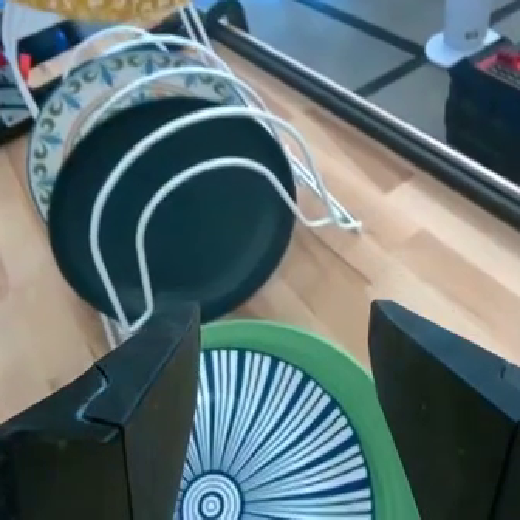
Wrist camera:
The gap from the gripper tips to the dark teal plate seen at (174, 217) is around 11.2 in.
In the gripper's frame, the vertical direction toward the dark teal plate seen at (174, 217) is down.
